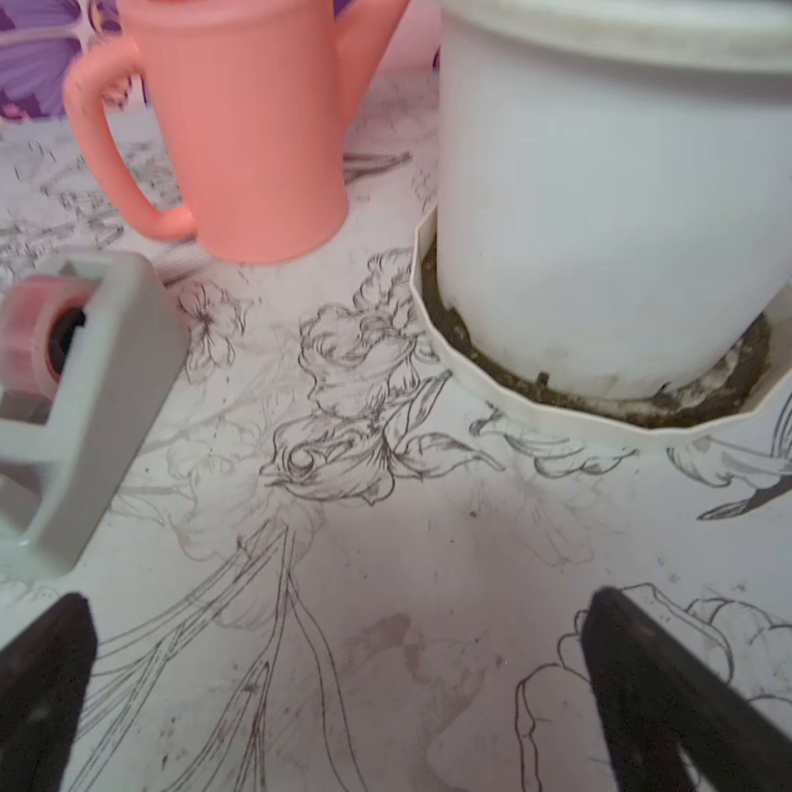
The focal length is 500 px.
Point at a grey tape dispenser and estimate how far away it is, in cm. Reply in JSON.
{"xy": [53, 426], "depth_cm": 18.0}
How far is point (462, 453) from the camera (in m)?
0.20
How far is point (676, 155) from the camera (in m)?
0.12
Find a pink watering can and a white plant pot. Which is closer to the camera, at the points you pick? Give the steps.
Pink watering can: pixel (246, 117), depth ≈ 22.4 cm
White plant pot: pixel (631, 194), depth ≈ 13.5 cm
Depths: 13.5 < 22.4
Closer: white plant pot
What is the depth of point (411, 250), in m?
0.28
